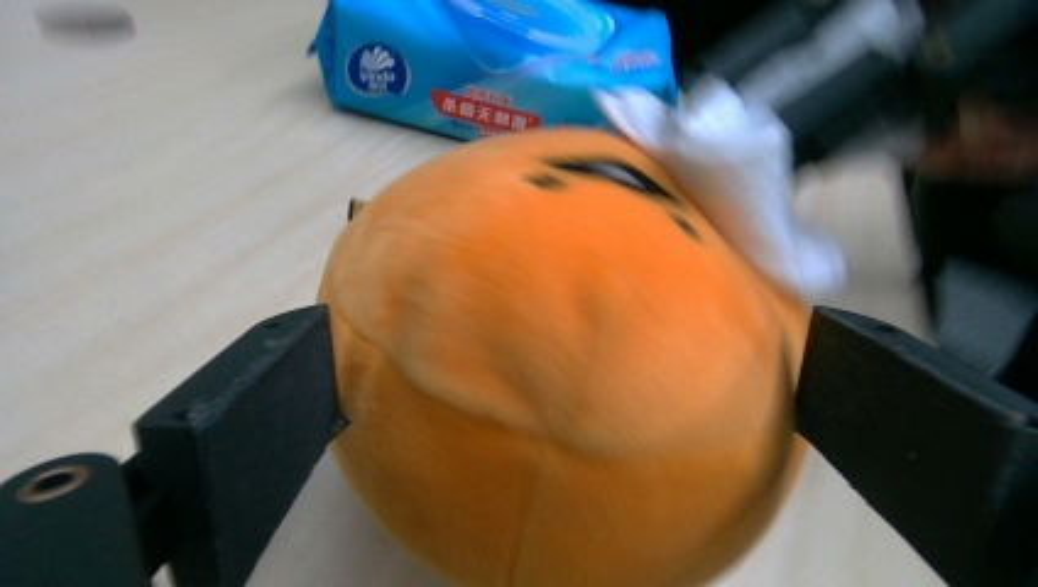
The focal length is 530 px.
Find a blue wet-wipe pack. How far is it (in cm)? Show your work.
Pixel: (466, 69)
Edges: (321, 69), (672, 69)
Apparent span = 672 - 321 = 351 px
Actual span ≈ 19.2 cm
Depth = focal length * actual span / apparent span = 530 * 19.2 / 351 = 29.0 cm
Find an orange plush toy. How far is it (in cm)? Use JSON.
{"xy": [571, 343], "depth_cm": 7.3}
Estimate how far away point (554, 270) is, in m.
0.08
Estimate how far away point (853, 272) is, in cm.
29.1
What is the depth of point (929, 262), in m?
0.30
